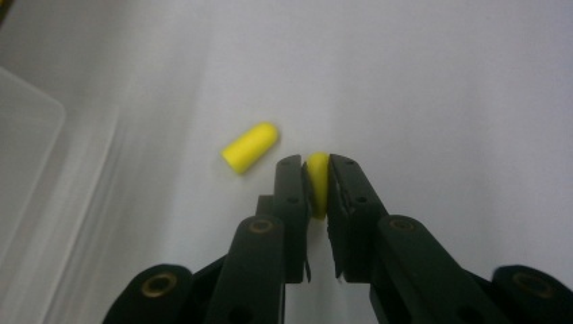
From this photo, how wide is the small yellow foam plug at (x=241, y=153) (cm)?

about 1.2 cm

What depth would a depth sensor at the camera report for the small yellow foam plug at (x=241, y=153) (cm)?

about 11.7 cm

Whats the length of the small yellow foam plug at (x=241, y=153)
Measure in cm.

about 2.4 cm

